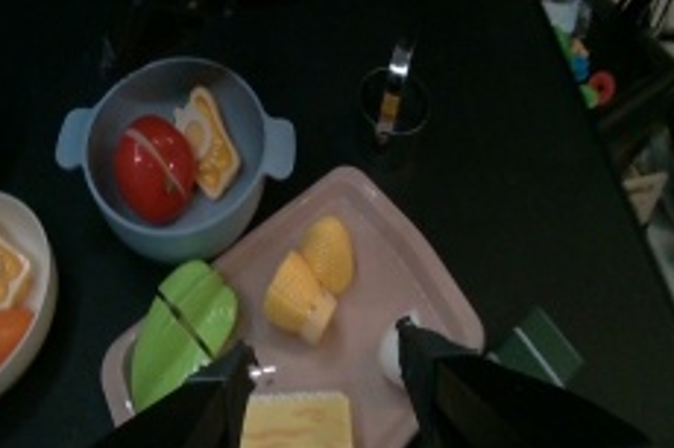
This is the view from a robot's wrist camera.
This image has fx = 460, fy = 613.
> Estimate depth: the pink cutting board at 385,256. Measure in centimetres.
35.9
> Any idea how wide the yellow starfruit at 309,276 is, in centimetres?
4.3
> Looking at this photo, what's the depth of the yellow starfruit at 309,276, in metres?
0.315
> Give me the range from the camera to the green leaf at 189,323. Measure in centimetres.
28.7
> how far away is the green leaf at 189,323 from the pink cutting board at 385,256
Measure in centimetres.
15.5
